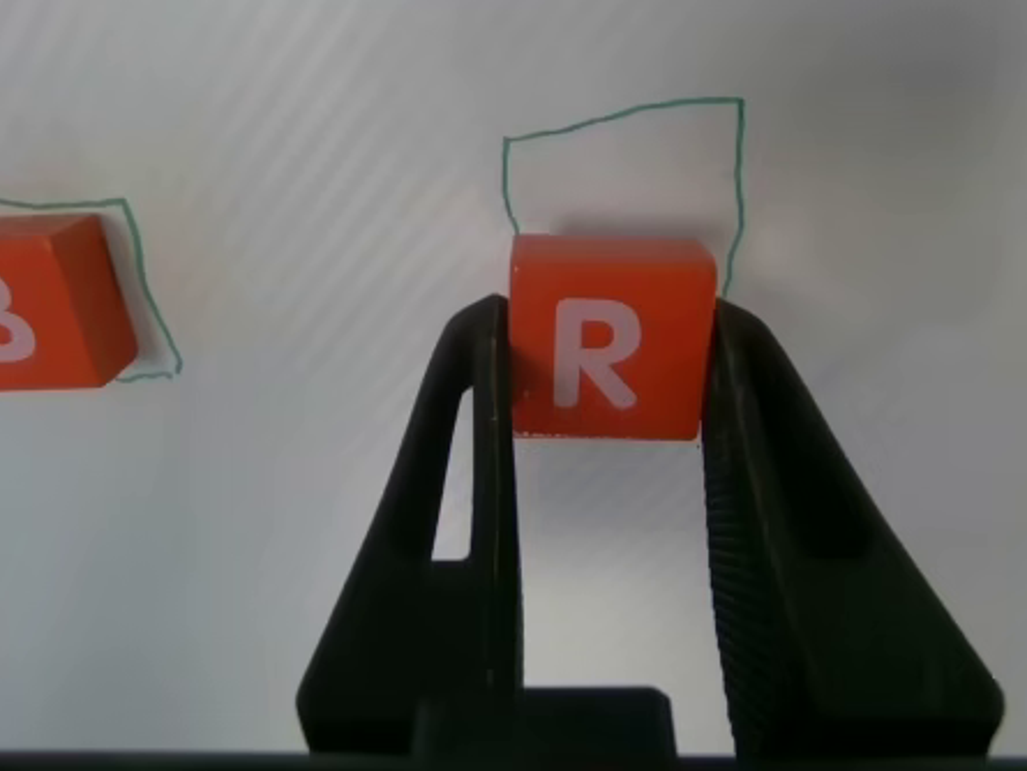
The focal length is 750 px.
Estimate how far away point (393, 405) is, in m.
0.15
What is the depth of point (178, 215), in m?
0.14
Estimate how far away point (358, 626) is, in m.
0.07
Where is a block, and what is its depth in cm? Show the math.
Position in the image: (8, 285)
Edge pixels: (6, 218), (12, 389)
Apparent size = √((12 - 6)² + (389 - 218)²) = 171 px
True size ≈ 3.1 cm
Depth = focal length × true size / apparent size = 750 × 3.1 / 171 = 13.6 cm
